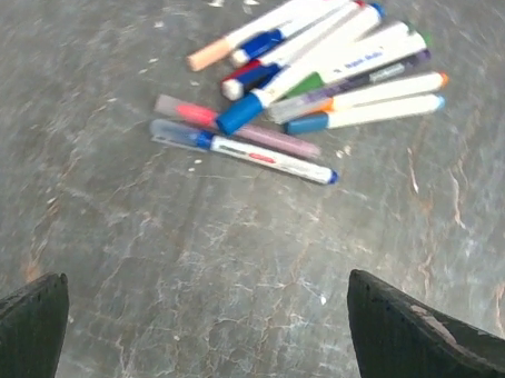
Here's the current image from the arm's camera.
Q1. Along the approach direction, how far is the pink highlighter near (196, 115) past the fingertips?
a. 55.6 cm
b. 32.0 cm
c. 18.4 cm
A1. c.

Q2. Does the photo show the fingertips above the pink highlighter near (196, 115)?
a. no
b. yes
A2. a.

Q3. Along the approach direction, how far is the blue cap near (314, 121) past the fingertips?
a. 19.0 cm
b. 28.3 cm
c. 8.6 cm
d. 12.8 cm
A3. a.

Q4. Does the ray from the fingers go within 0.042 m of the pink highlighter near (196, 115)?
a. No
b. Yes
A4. a.

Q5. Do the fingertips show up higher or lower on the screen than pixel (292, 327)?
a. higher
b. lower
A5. a.

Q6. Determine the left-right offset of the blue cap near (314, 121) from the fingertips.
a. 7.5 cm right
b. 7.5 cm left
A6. a.

